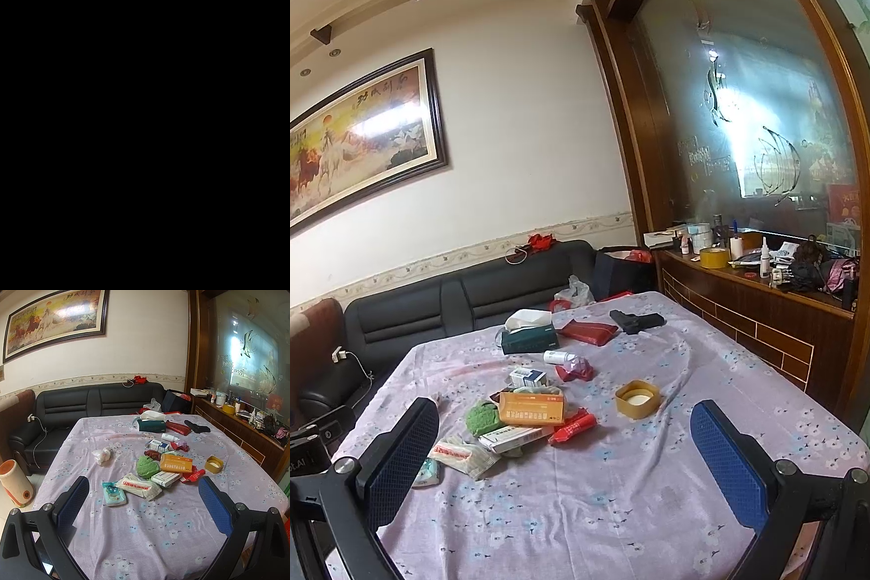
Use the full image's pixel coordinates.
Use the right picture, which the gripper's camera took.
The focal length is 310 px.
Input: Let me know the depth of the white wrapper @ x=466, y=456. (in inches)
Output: Roughly 15.3 inches
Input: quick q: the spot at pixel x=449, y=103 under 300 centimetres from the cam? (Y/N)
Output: Y
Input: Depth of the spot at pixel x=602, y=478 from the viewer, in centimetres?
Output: Roughly 35.7 centimetres
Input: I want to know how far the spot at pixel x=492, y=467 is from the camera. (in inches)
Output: Roughly 15.8 inches
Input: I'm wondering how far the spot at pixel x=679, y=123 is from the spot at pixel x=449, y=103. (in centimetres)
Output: Roughly 154.0 centimetres
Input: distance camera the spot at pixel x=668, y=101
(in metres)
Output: Roughly 1.237 metres
